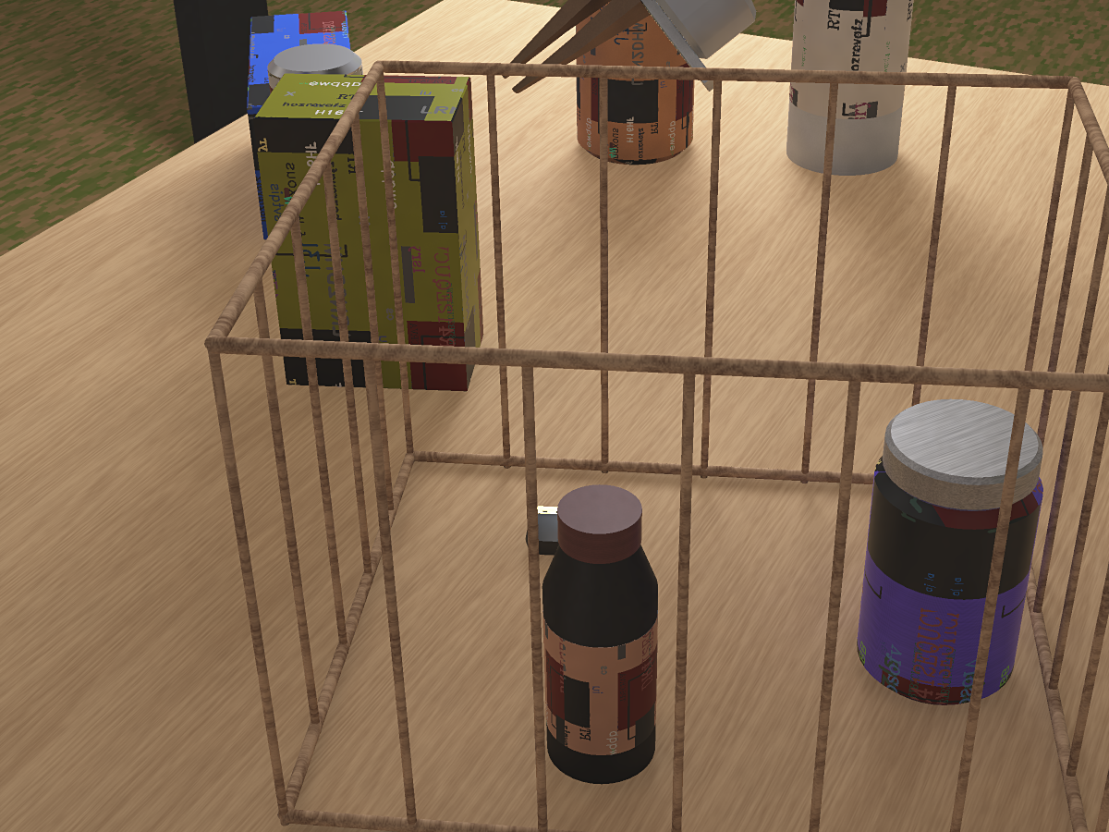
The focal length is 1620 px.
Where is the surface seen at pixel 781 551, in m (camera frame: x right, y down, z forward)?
(0.103, 0.061, 0.737)

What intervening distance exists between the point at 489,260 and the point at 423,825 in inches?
18.41

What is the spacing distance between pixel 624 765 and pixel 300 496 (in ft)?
0.797

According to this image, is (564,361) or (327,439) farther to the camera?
(327,439)

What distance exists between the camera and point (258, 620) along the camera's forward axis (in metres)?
0.551

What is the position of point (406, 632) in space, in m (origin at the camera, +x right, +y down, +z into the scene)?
(-0.063, 0.093, 0.694)

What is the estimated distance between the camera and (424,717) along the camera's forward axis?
64.9 cm

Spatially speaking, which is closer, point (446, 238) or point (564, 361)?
point (564, 361)

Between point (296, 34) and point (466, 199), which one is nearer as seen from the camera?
point (466, 199)

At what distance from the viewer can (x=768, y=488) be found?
780mm

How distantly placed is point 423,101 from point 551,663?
0.327 m

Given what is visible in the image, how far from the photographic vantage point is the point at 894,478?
1.998 ft

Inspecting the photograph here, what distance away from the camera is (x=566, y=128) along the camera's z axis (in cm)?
116.7

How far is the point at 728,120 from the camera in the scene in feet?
3.847

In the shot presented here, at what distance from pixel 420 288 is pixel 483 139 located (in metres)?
0.349

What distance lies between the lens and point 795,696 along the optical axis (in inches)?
25.80

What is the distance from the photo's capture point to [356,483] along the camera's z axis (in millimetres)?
695
